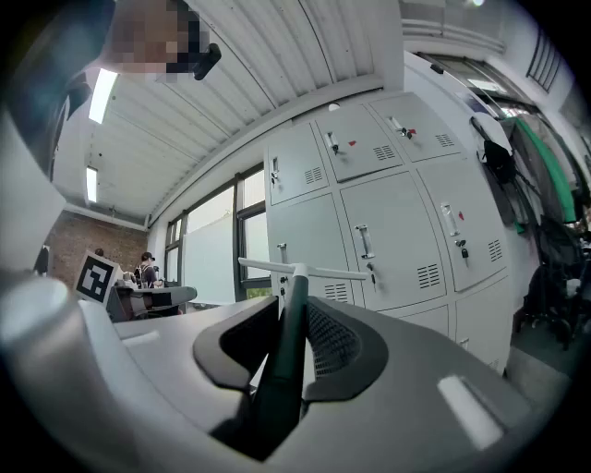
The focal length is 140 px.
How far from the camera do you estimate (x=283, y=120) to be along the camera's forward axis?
1.29 m

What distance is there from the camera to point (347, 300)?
37.7 cm

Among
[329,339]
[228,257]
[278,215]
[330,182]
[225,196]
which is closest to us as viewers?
[329,339]

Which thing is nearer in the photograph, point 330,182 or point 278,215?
point 330,182

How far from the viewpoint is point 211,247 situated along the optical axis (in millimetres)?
1858

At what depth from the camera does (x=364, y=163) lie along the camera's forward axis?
1.489 ft

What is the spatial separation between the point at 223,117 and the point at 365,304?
2103 mm

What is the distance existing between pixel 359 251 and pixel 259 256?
1.27m

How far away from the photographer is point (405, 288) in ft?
1.06

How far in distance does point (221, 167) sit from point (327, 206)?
185.8 centimetres

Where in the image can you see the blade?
(297, 270)

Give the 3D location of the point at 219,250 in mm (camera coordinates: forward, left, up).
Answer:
(1766, 1051, -243)

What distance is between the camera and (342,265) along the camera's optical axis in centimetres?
41.3

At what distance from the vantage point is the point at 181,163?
166.7 cm

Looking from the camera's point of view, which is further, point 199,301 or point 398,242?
point 199,301

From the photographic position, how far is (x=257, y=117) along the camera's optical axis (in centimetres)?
137.2

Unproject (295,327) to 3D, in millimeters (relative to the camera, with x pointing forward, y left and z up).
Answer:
(92, 0, -70)

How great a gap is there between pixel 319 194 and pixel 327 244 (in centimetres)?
18.7
